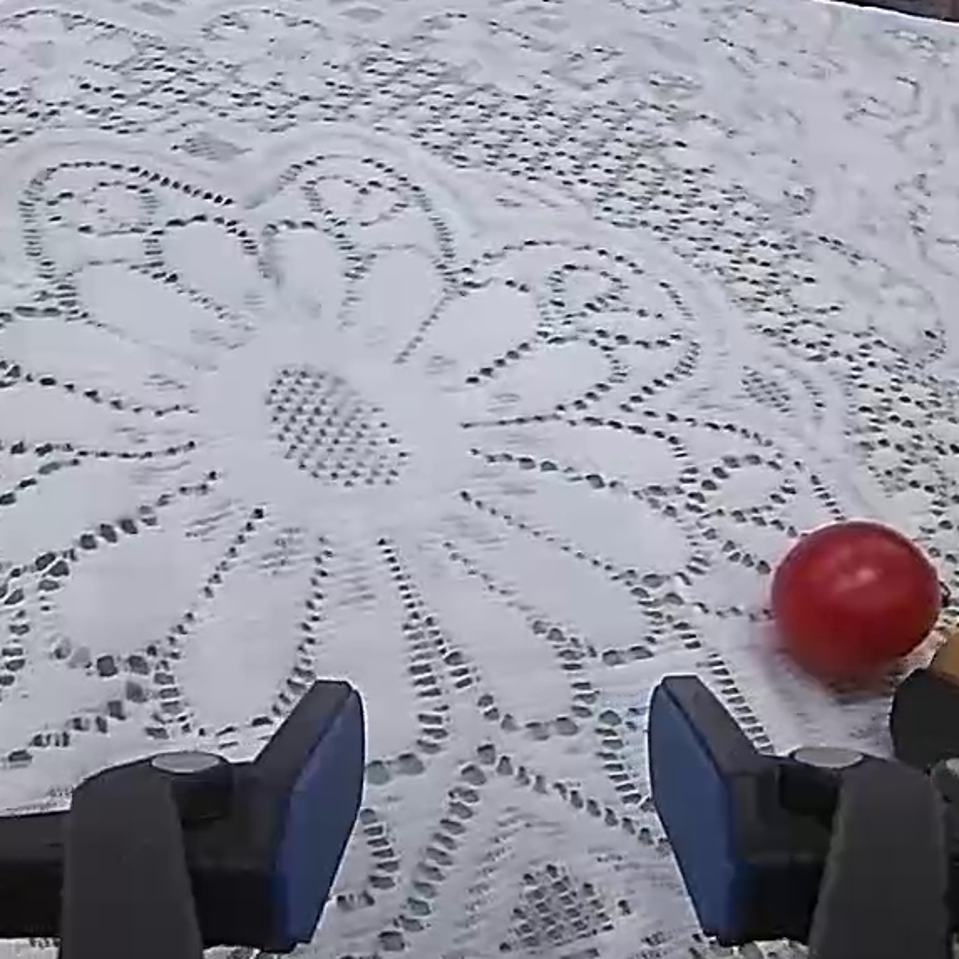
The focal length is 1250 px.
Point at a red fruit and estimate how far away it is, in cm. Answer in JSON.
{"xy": [851, 596], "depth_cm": 22.3}
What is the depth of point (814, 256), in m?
0.366
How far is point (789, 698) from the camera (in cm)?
23.0
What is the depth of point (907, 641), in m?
0.225
